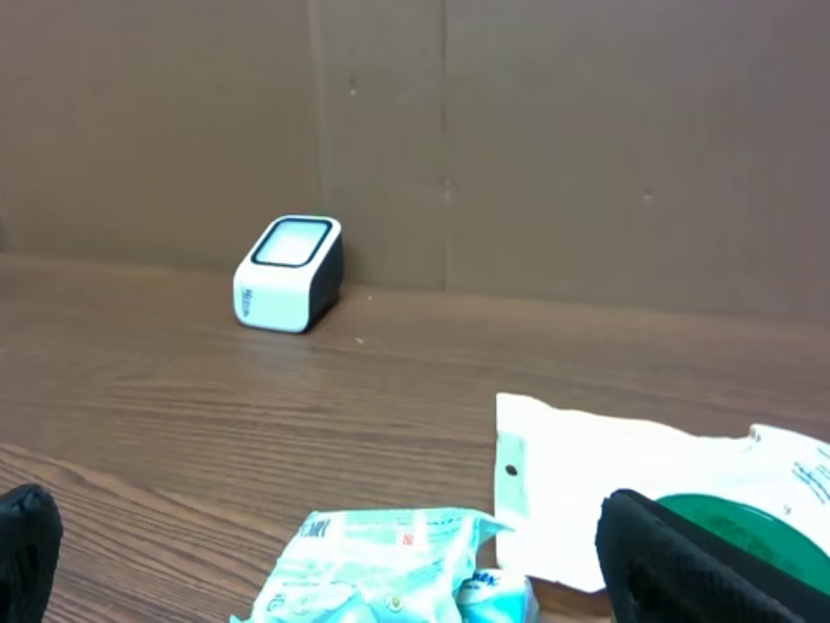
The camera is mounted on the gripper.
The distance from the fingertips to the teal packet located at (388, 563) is 18.7cm.
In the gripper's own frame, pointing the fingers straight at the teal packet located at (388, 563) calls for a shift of 2.5cm to the right and 14.4cm down.
